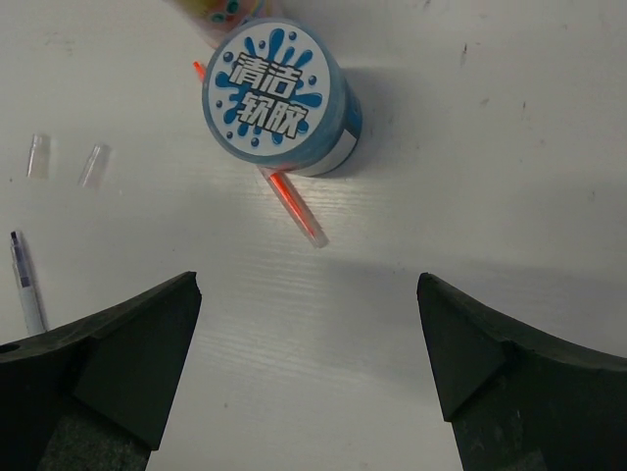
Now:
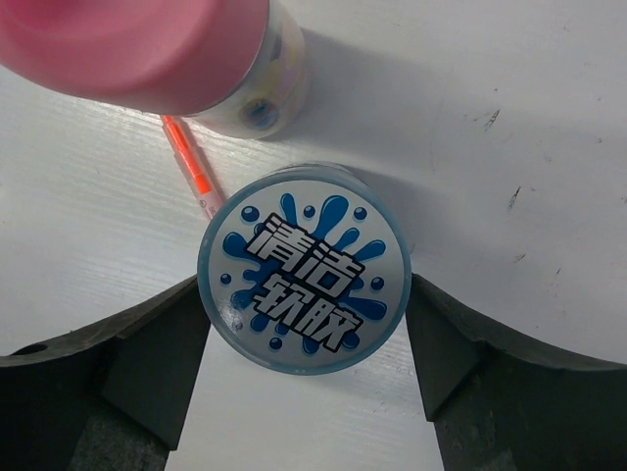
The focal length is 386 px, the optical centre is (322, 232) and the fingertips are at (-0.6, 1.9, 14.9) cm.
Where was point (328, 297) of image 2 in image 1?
[283, 99]
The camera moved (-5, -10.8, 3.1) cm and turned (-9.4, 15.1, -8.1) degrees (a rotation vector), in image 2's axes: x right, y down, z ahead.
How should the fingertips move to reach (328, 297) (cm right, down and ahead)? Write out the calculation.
Match in image 1: (283, 99)
Lens distortion: small
Corrected for the turn = (283, 99) rotated by (9.4, -15.1, 8.1) degrees = (195, -1)
Disparity in y = -1 - 297 = -298 px
Pixels from centre = -1 - 232 = -233 px
Depth = (focal length * move down - pixels from centre * move ahead) / disparity = (386 * (-10.8) - (-233) * 3.1) / (-298) = (-4168.8 - (-722.3)) / (-298) = -3446.5 / (-298) = 11.6 cm
Right of the camera = (x - centre x) * depth / focal length = (328 - 322) * 11.6 / 386 = 0.2 cm
Down from the camera = (y - centre y) * depth / focal length = (297 - 232) * 11.6 / 386 = 2.0 cm
Offset = (right, down, depth) - fingertips = (0.2, 2.0, 11.6) - (-0.6, 1.9, 14.9) = (0.8, 0.1, -3.3) cm
Is that point where the fingertips would close? no
